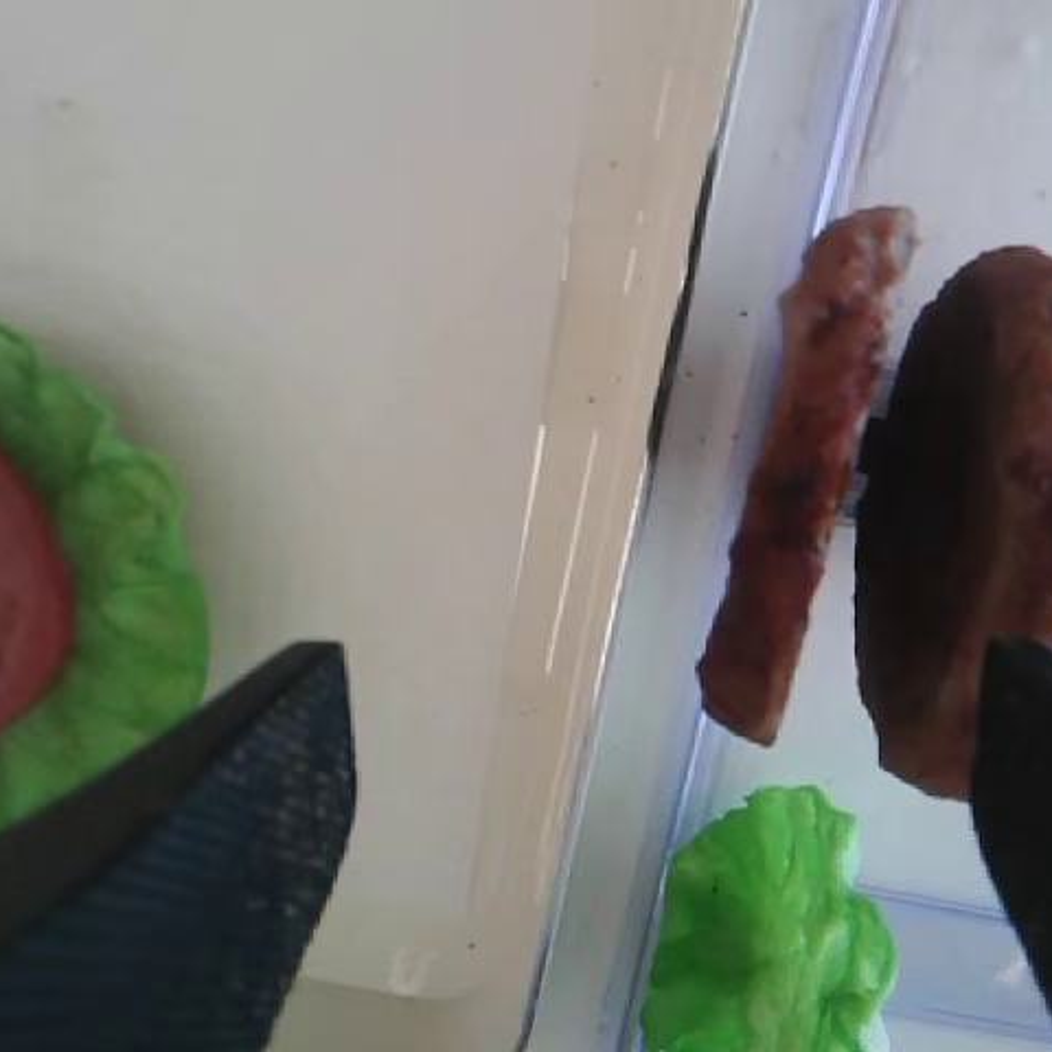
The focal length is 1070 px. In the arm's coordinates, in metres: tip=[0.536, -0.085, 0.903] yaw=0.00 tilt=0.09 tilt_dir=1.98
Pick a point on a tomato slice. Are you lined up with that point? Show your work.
Tomato slice: at (14, 570)
Spot straight below the gripper: (678, 449)
Gap right in the picture ≈ -0.129 m
Gap up in the picture ≈ -0.018 m
Picture right, in the arm's axes = (cos(yaw), sin(yaw)) = (cos(0.00), sin(0.00)) = (1.000, 0.000)
Picture up, in the arm's axes = (-sin(yaw), cos(yaw)) = (0.000, 1.000)
Move = gap right * picture right + gap up * picture up = -0.129 * (1.000, 0.000) + (-0.018) * (0.000, 1.000) = (-0.129, -0.018) m
Goal = tip + move = (0.536, -0.085) + (-0.129, -0.018) = (0.407, -0.103) m
Distance to move = sqrt((-0.129)^2 + (-0.018)^2) = 0.130 m
Lined up (within 0.02 m)? 0.130 >= 0.02, so no
